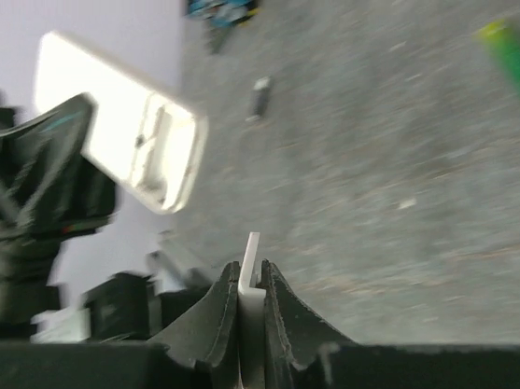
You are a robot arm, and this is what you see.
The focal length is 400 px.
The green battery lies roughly 14.9 centimeters from the fingertips.
